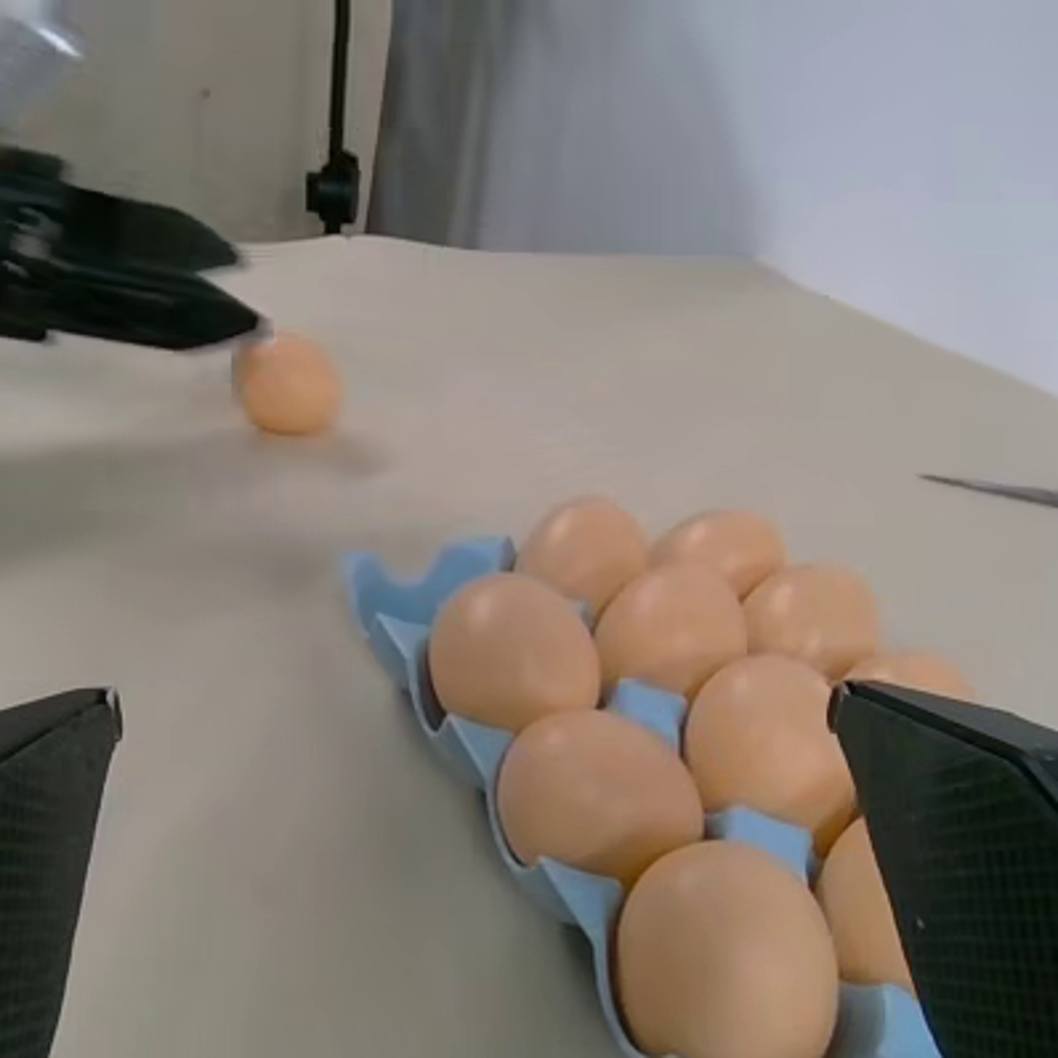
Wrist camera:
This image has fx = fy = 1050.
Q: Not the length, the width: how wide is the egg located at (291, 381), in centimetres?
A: 4.4
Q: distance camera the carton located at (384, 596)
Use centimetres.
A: 30.2
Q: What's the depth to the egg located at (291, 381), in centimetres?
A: 42.5
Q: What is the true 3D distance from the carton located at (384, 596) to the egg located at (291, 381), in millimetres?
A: 159
